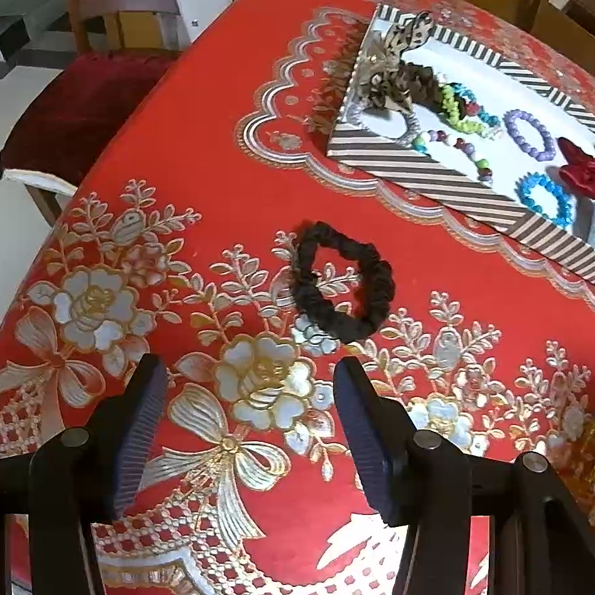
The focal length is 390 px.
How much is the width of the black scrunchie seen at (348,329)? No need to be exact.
~6 centimeters
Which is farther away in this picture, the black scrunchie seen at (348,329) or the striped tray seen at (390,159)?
The striped tray
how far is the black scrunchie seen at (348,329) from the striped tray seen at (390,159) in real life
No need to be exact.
~12 centimeters
